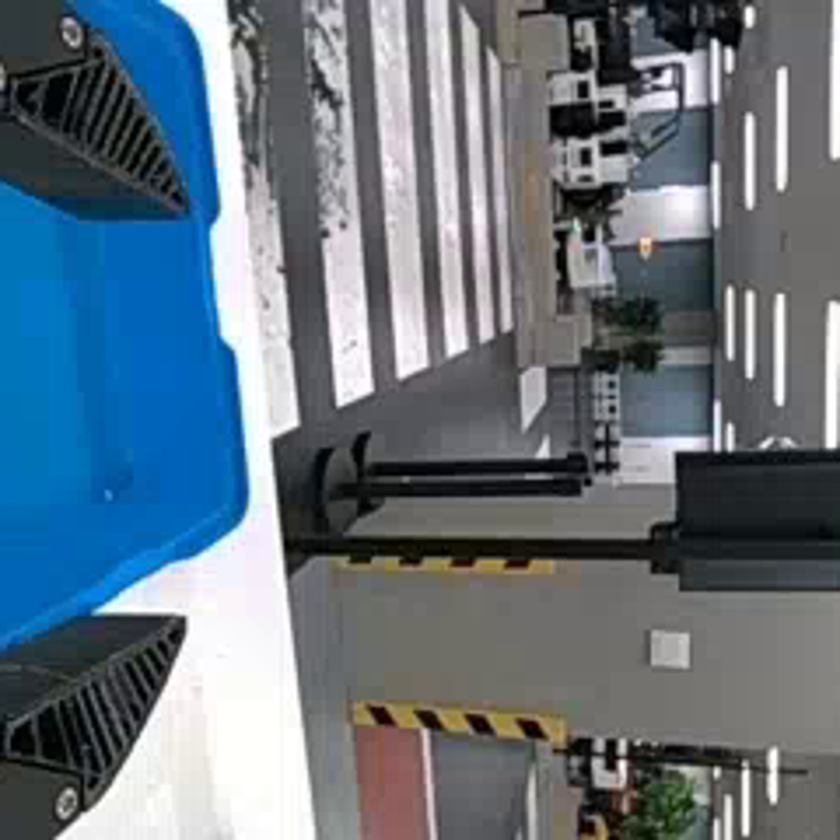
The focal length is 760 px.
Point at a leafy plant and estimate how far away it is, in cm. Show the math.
Pixel: (663, 792)
Endpoints: (638, 805), (694, 805)
Size in the image = 694 - 638 = 56 px
Real size ~ 67.2 cm
Depth = focal length * real size / size in the image = 760 * 67.2 / 56 = 912.0 cm
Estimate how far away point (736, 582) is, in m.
1.790
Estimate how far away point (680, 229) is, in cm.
1106.1
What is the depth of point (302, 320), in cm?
252.7
